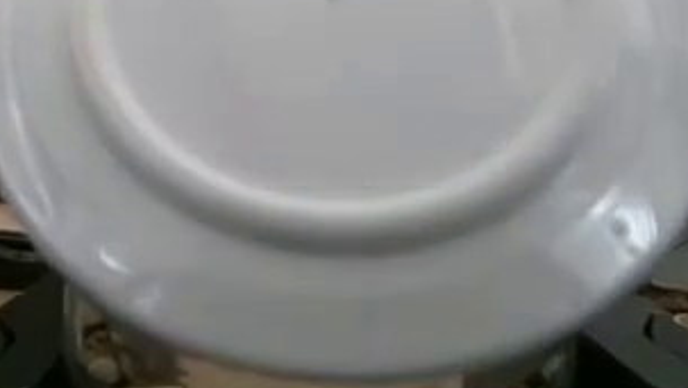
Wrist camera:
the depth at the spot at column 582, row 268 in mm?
55 mm
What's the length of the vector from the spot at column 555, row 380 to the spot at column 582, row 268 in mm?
25 mm
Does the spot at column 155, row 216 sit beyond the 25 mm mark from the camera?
yep
